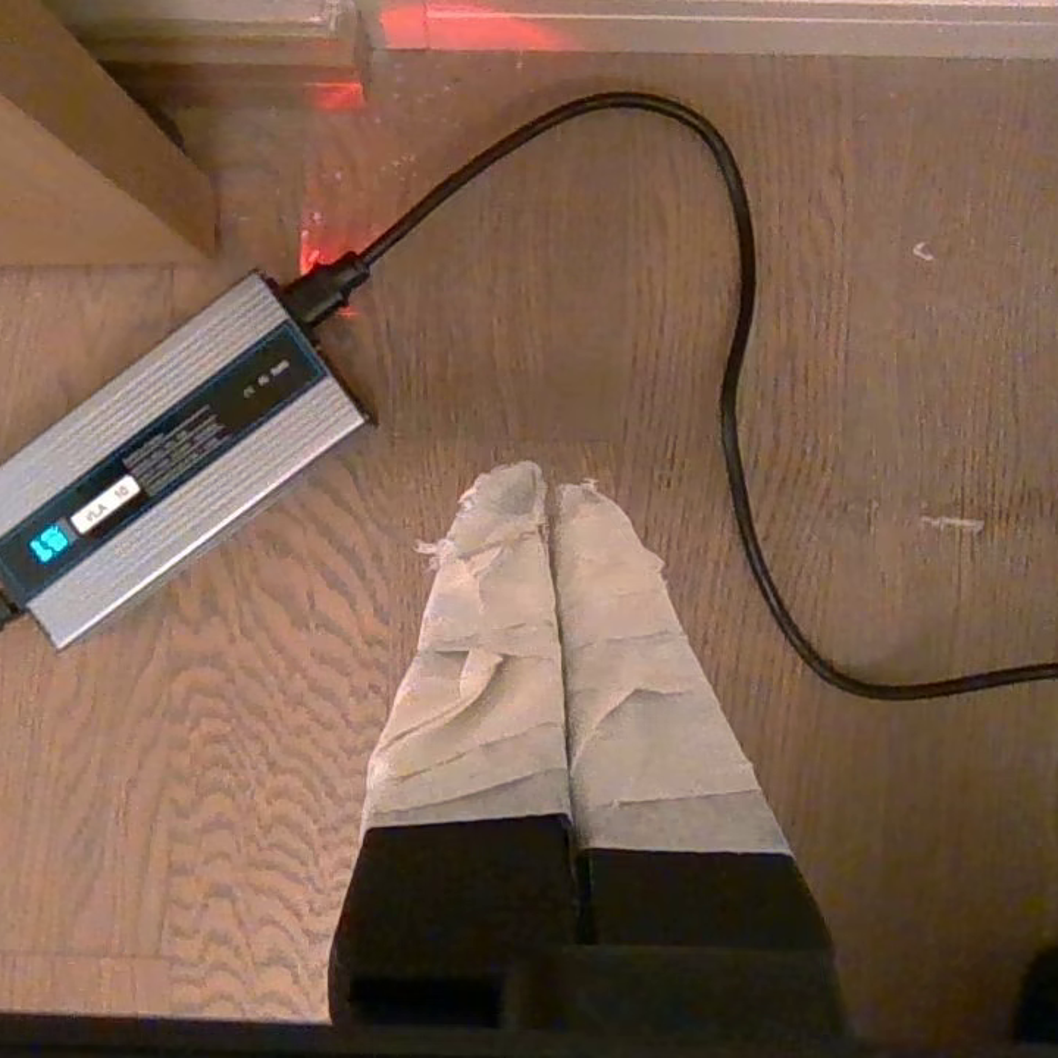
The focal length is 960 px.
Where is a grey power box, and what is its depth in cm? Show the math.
Position in the image: (199, 431)
Opposite edges: (2, 584), (314, 346)
Size in pixels = sqrt((314 - 2)**2 + (584 - 346)**2) = 392 px
Real size ~ 21.2 cm
Depth = focal length * real size / size in pixels = 960 * 21.2 / 392 = 51.9 cm
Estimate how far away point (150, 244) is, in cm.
49.4
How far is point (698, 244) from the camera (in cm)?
54.3
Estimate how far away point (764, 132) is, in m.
0.54
